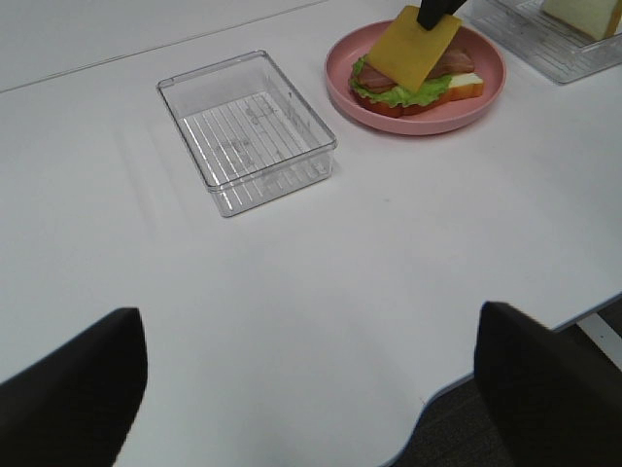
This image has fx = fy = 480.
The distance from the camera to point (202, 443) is 0.34 meters.
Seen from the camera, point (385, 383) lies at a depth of 0.36 meters.
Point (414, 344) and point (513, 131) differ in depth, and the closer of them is point (414, 344).
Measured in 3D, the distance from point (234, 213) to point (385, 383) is 0.21 meters.
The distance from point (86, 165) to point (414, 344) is 0.39 meters.
